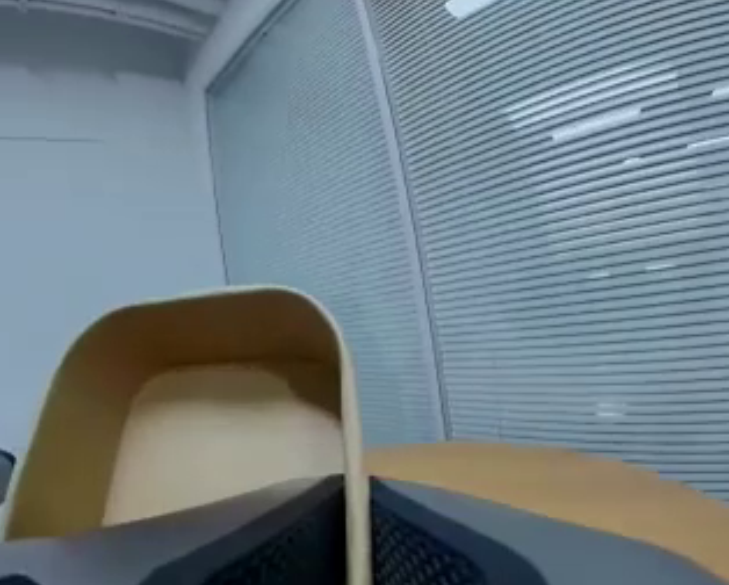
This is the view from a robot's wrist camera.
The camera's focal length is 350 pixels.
The point at (628,358) appears at a camera distance of 21.4 inches.
The point at (442,145) appears at a camera distance of 29.5 inches.
The point at (235,446) appears at a camera distance of 5.8 inches.
The point at (446,412) appears at a camera distance of 32.4 inches.
The point at (456,87) appears at a camera distance of 27.8 inches.
The point at (251,386) appears at a camera distance of 6.2 inches.
The straight-line distance between the point at (251,386) and the point at (446,412) is 29.8 inches.
